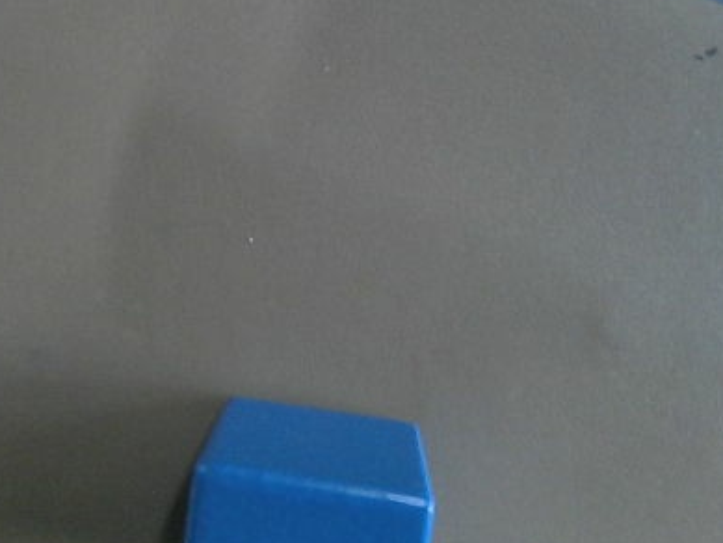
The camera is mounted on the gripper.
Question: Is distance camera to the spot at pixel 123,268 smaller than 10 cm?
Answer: no

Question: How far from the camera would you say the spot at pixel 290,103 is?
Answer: 21.7 cm

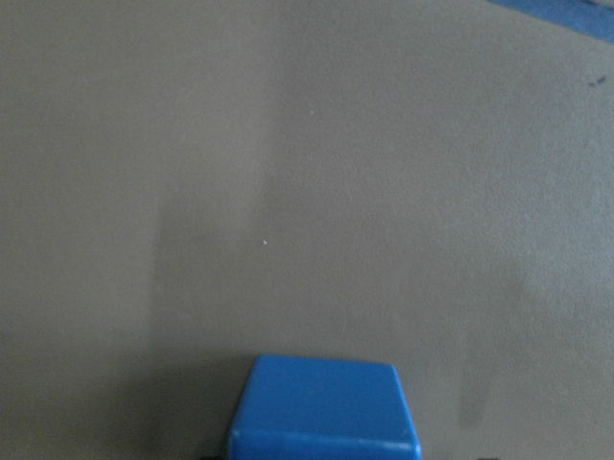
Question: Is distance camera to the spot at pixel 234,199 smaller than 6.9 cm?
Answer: no

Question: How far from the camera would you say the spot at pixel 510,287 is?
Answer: 15.7 cm

